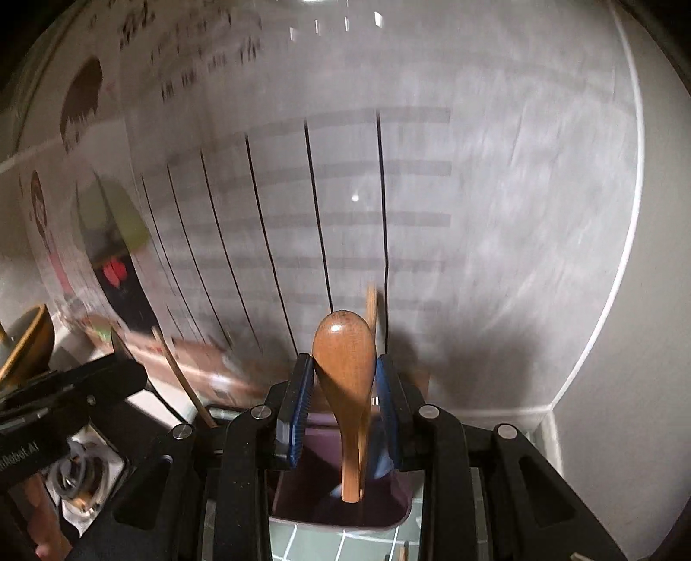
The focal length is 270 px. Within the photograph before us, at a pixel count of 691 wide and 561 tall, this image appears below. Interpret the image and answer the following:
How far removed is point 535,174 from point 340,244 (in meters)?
0.129

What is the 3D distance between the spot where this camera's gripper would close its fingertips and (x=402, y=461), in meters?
0.067

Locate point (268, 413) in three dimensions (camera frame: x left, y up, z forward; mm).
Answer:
(25, -39, 78)

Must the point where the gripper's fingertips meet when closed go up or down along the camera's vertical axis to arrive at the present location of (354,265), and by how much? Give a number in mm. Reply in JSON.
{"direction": "up", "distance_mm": 55}

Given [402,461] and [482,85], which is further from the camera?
[482,85]

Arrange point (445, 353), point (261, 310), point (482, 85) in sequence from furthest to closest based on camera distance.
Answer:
1. point (261, 310)
2. point (445, 353)
3. point (482, 85)

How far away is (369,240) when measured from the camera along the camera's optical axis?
161 mm

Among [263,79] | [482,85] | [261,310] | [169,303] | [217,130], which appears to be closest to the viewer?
[482,85]

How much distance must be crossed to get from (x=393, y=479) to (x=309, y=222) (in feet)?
0.617

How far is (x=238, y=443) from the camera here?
61 mm

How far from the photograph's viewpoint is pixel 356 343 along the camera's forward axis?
115 mm

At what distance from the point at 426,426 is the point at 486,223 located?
11.8 centimetres

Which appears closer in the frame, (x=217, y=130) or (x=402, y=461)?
(x=402, y=461)

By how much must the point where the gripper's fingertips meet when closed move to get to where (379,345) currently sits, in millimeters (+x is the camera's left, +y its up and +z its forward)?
(-26, -5, 78)

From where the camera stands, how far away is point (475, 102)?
99 millimetres

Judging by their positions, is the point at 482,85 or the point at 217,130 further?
the point at 217,130

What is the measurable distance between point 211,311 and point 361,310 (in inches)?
5.85

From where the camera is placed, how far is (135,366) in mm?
105

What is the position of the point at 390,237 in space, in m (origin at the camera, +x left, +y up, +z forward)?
(-0.028, 0.033, 0.156)

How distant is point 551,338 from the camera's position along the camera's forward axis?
0.163 metres

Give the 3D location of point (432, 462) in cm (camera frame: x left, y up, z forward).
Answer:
(-2.3, -4.5, 5.7)

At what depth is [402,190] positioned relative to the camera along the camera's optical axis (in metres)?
0.138

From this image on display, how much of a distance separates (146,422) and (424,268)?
1.437 ft

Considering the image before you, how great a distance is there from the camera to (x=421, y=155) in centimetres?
12.5

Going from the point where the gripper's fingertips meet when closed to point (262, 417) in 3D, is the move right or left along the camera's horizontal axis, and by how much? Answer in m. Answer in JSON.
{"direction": "left", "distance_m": 0.027}

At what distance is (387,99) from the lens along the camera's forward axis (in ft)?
0.364

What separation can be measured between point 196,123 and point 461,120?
169 millimetres
